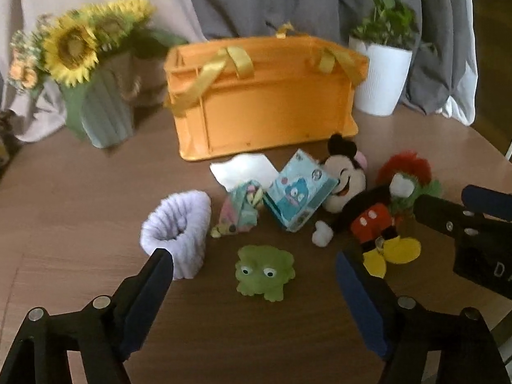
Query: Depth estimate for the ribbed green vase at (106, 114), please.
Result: 37.2 centimetres
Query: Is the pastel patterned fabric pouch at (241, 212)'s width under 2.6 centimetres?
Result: No
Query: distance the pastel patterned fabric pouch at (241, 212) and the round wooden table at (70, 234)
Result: 23.1 centimetres
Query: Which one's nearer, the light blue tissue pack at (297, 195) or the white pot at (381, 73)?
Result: The light blue tissue pack
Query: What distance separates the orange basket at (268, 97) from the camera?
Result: 32.7 centimetres
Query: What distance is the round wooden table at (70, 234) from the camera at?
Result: 26.5 centimetres
